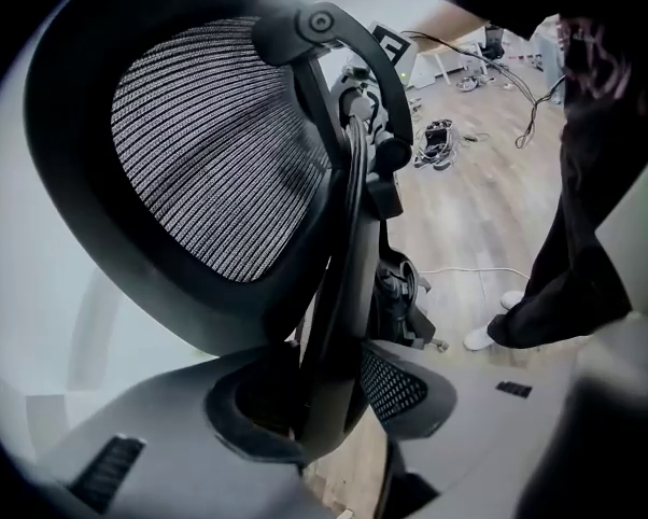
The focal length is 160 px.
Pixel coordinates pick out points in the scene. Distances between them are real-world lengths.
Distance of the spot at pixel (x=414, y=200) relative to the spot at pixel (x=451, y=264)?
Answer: 0.676m
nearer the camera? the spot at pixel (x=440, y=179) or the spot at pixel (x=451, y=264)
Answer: the spot at pixel (x=451, y=264)
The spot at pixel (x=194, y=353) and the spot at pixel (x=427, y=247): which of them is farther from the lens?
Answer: the spot at pixel (x=427, y=247)
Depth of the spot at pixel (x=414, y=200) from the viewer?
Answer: 1.272m
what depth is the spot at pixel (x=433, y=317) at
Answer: 0.837m
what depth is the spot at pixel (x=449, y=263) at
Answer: 0.895m
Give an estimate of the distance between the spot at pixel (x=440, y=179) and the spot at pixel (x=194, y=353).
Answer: 2.279m
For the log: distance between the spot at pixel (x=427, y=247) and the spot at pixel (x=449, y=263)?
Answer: 0.198m
